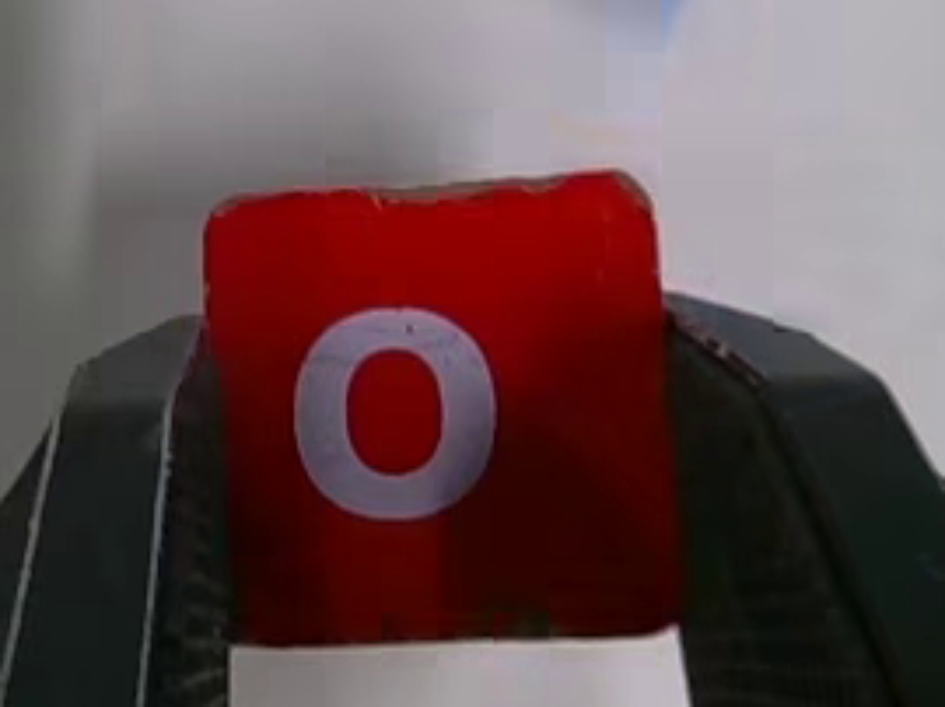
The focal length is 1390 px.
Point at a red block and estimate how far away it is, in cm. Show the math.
Pixel: (446, 355)
Opposite edges: (428, 195), (454, 639)
Span in pixels = √((454 - 428)² + (639 - 195)²) = 445 px
True span ≈ 3.1 cm
Distance = focal length × true span / span in pixels = 1390 × 3.1 / 445 = 9.7 cm
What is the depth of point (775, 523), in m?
0.071
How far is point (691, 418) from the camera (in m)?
0.088
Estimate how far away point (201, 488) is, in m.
0.085
